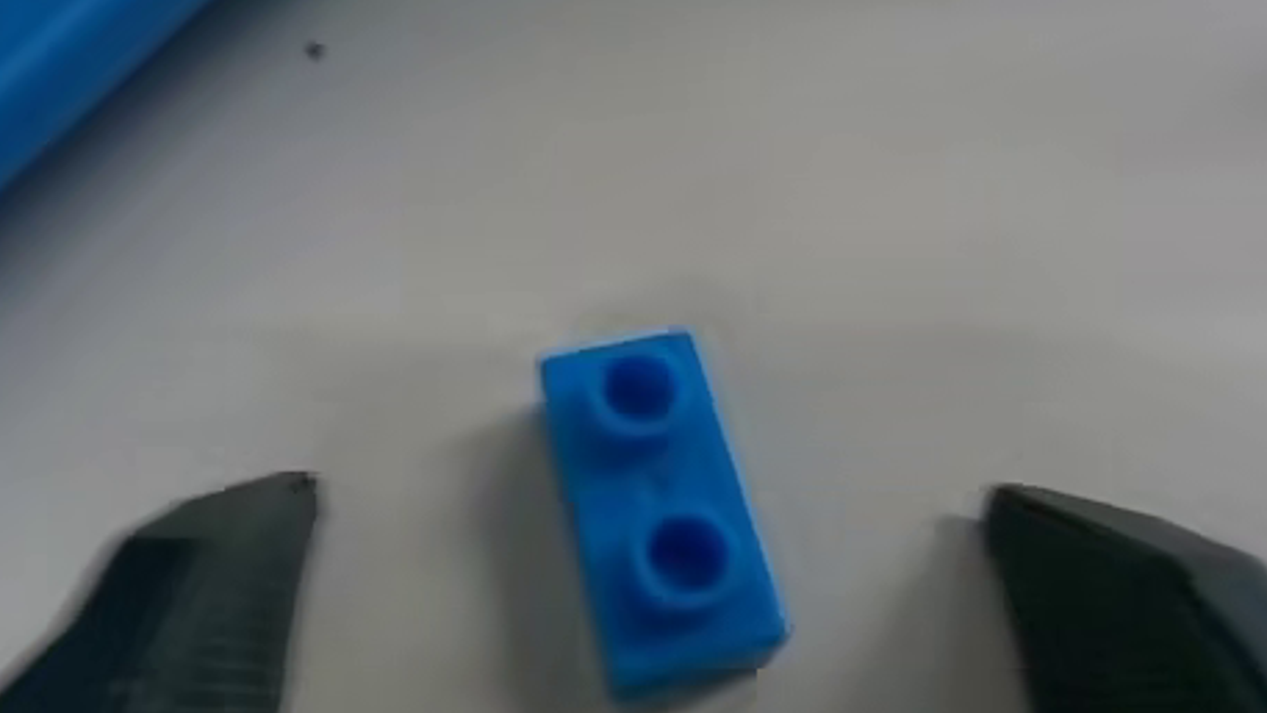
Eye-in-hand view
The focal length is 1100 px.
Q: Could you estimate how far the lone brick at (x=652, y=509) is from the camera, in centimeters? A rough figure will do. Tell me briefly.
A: The range from the camera to the lone brick at (x=652, y=509) is 10 centimeters.
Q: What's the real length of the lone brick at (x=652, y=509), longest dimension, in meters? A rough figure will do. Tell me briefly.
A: The longest visible dimension of the lone brick at (x=652, y=509) is 0.03 meters.
